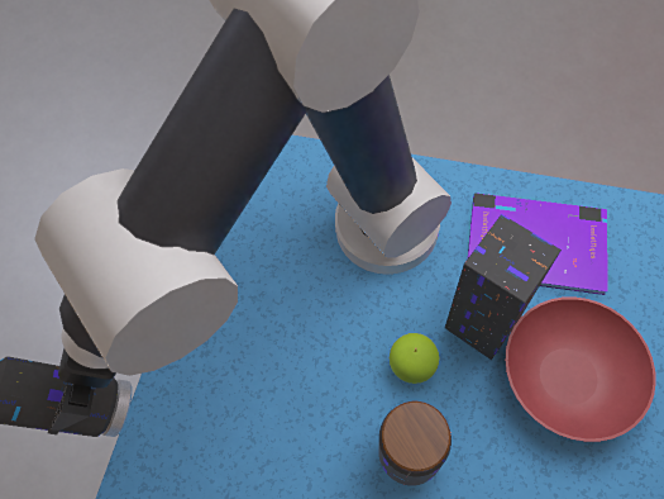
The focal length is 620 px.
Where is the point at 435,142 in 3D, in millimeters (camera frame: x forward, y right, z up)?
(1768, 296, 305)

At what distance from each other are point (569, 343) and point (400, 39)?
494mm

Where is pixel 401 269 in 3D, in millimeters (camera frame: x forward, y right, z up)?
(831, 93, -26)

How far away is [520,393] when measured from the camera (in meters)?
0.734

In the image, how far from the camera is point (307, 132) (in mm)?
1810

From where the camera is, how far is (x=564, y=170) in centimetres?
170.1

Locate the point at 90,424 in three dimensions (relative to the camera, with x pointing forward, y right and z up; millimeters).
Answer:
(648, -247, -179)

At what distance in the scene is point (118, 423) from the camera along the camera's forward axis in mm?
661

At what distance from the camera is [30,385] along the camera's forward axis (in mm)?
622

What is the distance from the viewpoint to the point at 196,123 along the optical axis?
43.7 cm

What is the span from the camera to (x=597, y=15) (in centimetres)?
194.3

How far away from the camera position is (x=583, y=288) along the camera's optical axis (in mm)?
805

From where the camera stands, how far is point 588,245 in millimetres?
832
